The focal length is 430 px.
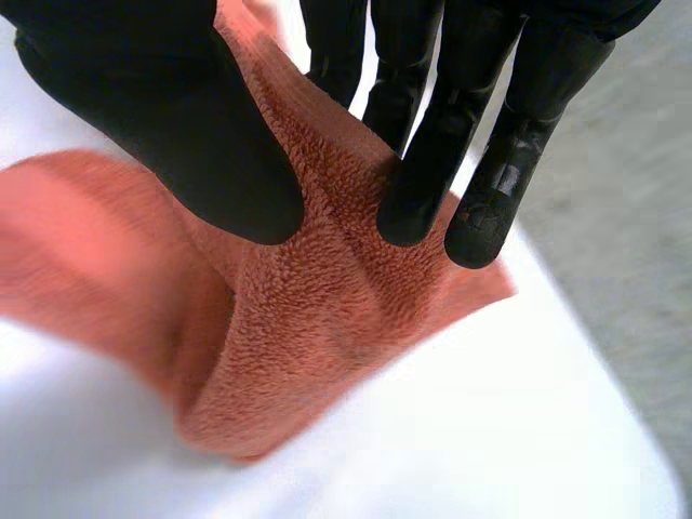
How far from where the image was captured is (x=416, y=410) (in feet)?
1.240

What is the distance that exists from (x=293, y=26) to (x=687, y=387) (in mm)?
726

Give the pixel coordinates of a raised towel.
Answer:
(314, 334)

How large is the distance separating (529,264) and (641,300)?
0.516 ft

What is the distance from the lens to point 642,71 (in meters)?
0.552

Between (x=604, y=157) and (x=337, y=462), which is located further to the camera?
(x=604, y=157)

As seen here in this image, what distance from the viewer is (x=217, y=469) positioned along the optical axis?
0.269m

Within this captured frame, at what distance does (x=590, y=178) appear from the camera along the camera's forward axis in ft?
2.020

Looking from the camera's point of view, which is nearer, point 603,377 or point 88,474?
point 88,474

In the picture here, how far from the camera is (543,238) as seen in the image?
0.674m

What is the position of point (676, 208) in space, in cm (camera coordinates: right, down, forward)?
(44.2, -6.3, 55.7)

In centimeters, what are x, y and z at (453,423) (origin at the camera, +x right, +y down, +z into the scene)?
(10.4, 15.6, 39.5)

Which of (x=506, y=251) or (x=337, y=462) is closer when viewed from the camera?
(x=337, y=462)

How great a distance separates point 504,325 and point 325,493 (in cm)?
32.0

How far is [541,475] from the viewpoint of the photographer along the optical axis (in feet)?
1.421

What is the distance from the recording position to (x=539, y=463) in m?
0.439

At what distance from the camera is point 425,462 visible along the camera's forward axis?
35.8cm

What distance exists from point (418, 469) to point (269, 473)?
0.134 metres
